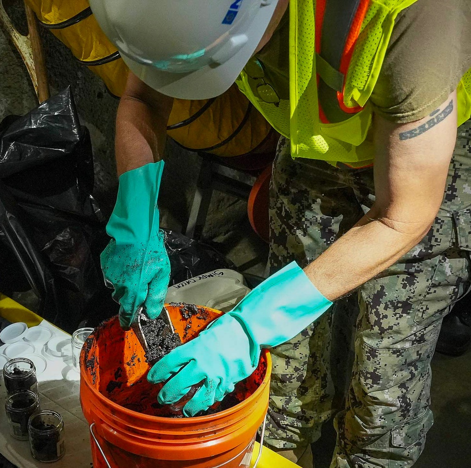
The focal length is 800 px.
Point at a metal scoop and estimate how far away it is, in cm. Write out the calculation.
Location: (155, 334)
Edge pixels: (141, 306), (165, 354)
Size in the image = √((165 − 141)² + (354 − 306)²) = 54 px
Physical size ≈ 8.8 cm
Distance from the camera = focal length × physical size ÷ size in the image = 800 × 8.8 ÷ 54 = 130.4 cm
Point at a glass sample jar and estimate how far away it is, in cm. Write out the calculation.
Location: (46, 436)
Edge pixels: (44, 410), (49, 461)
Size in the image = √((49 − 44)² + (461 − 410)²) = 51 px
Physical size ≈ 8.8 cm
Distance from the camera = focal length × physical size ÷ size in the image = 800 × 8.8 ÷ 51 = 138.0 cm
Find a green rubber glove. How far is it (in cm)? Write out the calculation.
Location: (239, 339)
Edge pixels: (158, 400), (311, 284)
Size in the image = √((311 − 158)² + (400 − 284)²) = 192 px
Physical size ≈ 28.8 cm
Distance from the camera = focal length × physical size ÷ size in the image = 800 × 28.8 ÷ 192 = 120.0 cm
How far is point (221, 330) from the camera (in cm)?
119.3
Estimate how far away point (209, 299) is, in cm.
186.7
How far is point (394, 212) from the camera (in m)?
1.21
